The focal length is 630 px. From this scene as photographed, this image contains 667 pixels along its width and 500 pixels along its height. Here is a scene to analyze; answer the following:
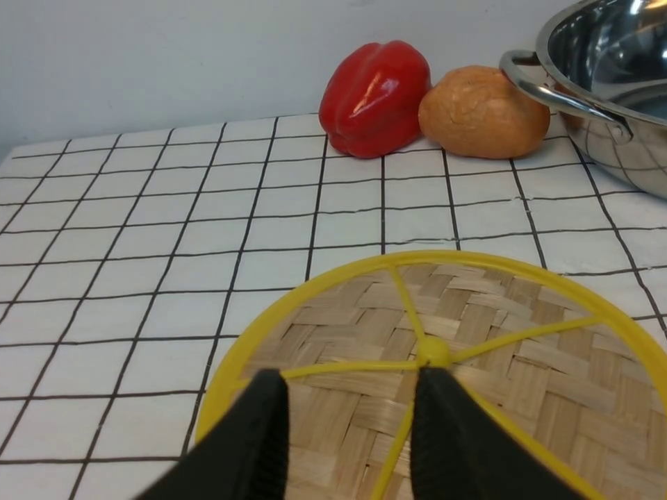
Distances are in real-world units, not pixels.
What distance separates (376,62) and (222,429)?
1.299ft

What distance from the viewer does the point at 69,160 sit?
1.745ft

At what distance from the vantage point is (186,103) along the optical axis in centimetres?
54.7

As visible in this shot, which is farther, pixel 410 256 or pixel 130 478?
pixel 410 256

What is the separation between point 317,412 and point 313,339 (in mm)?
48

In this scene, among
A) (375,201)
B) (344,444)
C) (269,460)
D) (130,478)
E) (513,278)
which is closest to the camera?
(269,460)

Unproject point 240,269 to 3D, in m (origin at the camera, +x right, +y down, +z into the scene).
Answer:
(-0.057, 0.012, 0.387)

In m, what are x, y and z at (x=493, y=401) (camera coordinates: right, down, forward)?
(0.065, 0.061, 0.252)

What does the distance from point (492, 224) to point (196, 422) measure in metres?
0.212

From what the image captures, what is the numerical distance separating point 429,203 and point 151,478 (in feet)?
0.791

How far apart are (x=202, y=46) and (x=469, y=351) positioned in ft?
1.185

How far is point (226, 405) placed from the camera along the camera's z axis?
280 millimetres

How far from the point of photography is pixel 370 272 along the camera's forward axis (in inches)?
13.37

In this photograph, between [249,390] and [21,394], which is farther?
[21,394]

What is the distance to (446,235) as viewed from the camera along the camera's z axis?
15.31 inches

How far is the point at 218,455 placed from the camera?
0.083 metres

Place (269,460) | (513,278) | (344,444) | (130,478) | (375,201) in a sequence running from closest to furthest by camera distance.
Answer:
(269,460) < (344,444) < (130,478) < (513,278) < (375,201)

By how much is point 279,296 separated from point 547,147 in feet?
0.757

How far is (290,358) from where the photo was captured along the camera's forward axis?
0.295 m

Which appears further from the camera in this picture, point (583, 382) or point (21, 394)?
point (21, 394)

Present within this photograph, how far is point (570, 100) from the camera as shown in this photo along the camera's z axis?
36.0cm

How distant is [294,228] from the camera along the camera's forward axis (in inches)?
16.34

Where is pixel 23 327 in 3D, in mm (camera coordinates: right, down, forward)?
(-181, 45, 368)
